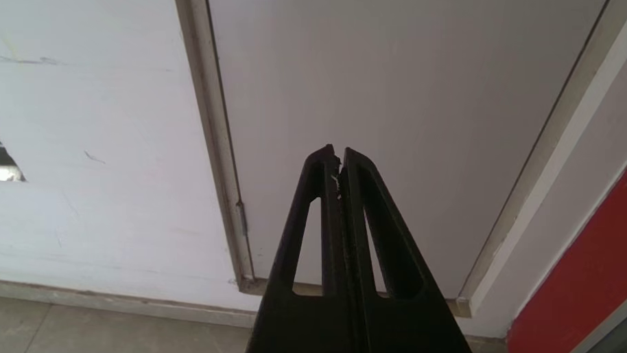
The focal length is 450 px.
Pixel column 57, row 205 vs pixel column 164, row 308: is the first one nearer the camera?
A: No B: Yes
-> B
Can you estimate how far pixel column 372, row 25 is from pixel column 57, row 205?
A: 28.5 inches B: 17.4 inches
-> A
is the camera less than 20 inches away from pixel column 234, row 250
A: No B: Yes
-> A
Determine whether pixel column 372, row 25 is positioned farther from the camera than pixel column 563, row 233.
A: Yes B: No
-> B
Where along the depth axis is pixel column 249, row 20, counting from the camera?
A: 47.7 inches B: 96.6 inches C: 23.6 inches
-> C
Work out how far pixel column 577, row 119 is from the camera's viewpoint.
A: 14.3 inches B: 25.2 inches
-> B
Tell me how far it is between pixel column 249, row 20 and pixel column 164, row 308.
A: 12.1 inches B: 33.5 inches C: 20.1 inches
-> B
